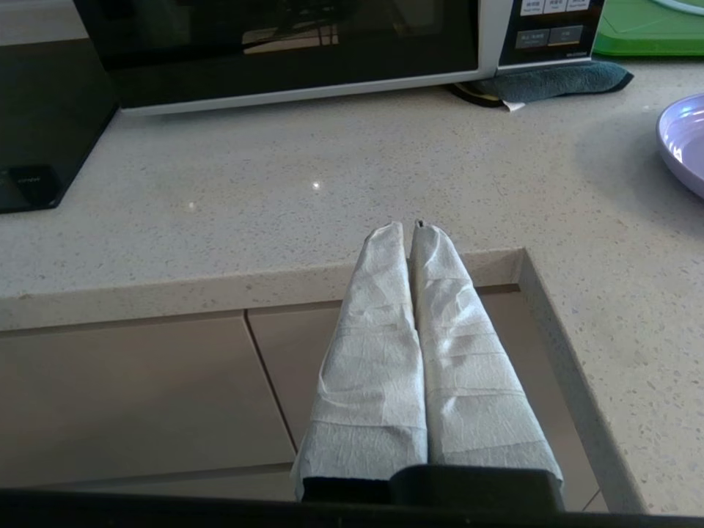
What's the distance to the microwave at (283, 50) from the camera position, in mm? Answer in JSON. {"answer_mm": 447}
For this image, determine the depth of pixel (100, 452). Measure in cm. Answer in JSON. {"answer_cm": 49.1}
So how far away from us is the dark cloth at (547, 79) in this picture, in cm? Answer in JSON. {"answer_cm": 47.7}
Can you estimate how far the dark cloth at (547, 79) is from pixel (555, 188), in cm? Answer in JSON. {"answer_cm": 16.6}
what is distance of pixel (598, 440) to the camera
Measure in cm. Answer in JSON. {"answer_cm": 24.6}
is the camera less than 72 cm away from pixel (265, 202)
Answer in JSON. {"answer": true}
